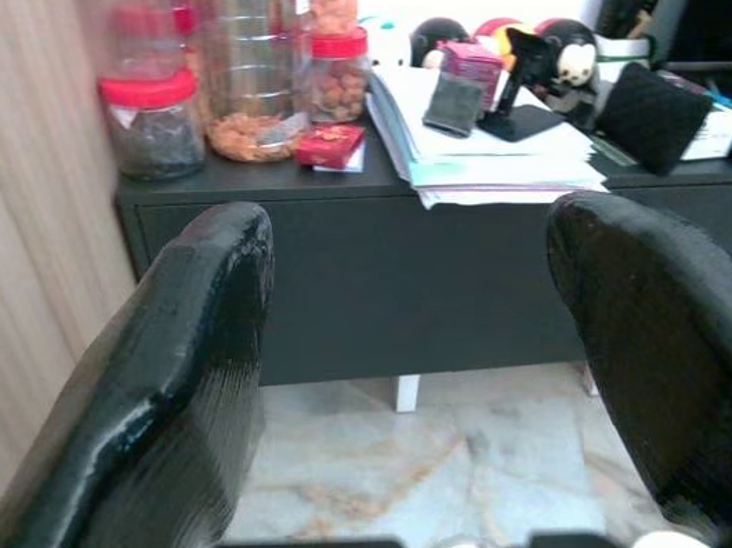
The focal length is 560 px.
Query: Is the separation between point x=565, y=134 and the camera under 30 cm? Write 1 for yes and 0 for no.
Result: 0
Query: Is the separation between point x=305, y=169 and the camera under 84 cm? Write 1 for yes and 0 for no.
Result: 1
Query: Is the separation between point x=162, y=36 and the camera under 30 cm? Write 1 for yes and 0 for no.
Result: 0
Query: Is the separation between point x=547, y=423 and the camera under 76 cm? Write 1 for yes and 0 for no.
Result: 0
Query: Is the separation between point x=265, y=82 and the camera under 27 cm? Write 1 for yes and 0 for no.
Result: 0
